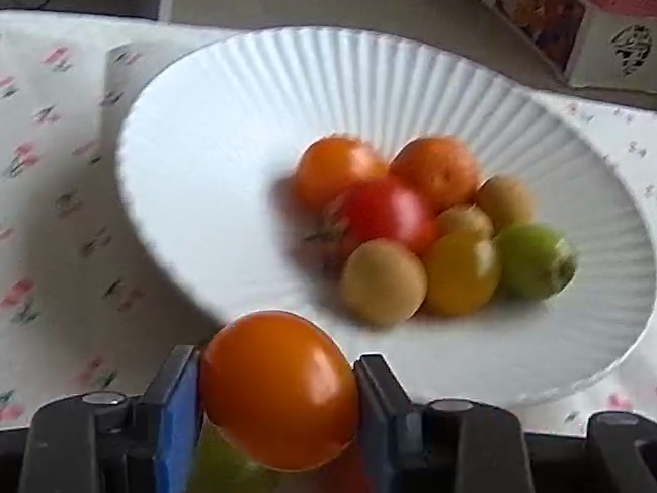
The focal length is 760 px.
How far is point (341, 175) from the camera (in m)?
0.286
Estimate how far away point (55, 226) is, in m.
0.282
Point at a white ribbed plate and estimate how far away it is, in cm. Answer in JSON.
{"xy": [199, 121], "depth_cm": 29.4}
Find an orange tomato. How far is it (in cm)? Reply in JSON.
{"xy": [277, 390], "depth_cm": 13.3}
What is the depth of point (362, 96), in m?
0.342
